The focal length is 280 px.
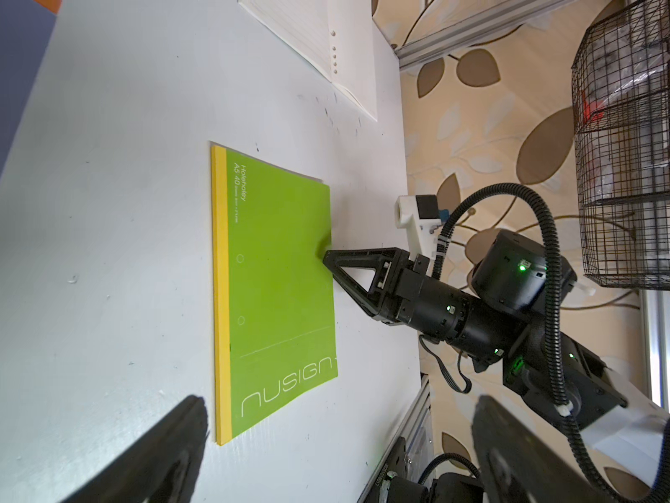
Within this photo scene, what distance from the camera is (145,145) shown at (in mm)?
178

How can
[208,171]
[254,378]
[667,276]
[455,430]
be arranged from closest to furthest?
1. [208,171]
2. [254,378]
3. [667,276]
4. [455,430]

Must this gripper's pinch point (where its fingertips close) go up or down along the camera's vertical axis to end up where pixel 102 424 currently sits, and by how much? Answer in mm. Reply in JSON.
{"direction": "down", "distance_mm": 37}

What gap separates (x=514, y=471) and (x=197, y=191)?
0.220 metres

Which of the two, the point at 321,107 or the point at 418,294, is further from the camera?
the point at 321,107

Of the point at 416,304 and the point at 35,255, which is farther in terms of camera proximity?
the point at 416,304

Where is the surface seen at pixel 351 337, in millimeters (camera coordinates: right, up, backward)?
(23, -110, -382)

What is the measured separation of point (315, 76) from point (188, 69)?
17.7 cm

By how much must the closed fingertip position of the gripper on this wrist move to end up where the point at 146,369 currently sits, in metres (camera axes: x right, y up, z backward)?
(-0.117, -0.017, -0.077)

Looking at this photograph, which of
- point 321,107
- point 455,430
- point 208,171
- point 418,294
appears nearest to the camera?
point 208,171

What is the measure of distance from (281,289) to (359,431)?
24.5 cm

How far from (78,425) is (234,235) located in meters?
0.137

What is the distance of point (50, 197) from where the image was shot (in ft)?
0.462

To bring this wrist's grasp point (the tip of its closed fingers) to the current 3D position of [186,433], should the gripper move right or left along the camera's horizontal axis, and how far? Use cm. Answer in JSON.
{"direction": "left", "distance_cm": 4.6}

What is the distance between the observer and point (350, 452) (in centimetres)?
36.5

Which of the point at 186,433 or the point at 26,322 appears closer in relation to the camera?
the point at 186,433

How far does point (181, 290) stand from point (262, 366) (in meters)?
0.098

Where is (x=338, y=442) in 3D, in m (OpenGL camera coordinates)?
(0.004, -0.218, -0.343)

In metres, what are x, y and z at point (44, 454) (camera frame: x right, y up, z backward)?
(-0.137, -0.089, -0.135)

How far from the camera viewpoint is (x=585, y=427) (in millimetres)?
244

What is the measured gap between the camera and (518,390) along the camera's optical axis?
0.867ft

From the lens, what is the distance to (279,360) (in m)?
0.266

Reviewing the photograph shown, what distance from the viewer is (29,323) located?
0.436 ft

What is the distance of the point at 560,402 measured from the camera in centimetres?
23.7

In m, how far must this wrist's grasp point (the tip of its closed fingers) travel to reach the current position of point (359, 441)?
0.353

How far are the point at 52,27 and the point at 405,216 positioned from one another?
298 millimetres

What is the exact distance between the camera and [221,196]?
0.222 metres
